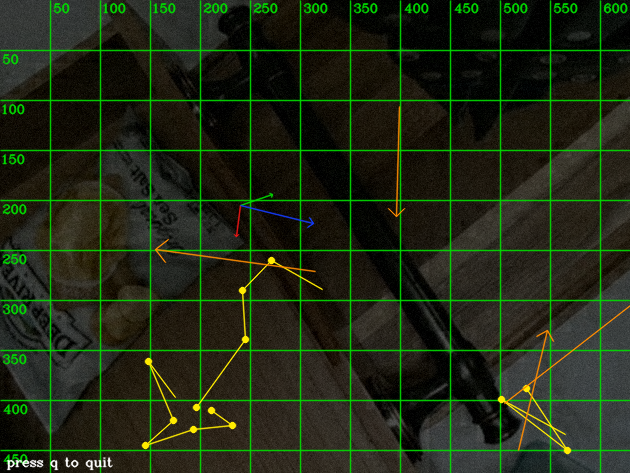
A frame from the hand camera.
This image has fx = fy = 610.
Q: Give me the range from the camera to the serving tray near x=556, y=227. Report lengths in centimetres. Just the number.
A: 41.3
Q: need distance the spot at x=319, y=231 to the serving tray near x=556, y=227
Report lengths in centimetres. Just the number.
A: 16.5
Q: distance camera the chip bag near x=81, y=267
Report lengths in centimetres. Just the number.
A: 40.2
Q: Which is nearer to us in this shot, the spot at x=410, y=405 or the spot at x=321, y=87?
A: spot at x=410, y=405
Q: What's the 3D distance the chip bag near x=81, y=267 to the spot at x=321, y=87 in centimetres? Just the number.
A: 20.6
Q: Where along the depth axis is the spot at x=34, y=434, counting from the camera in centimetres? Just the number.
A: 43.4
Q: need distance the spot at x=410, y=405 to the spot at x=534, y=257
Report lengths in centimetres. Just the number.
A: 14.5
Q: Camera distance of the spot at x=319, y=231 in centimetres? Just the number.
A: 43.7
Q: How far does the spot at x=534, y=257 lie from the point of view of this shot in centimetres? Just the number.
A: 41.3
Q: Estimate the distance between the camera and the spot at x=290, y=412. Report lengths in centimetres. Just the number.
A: 41.2
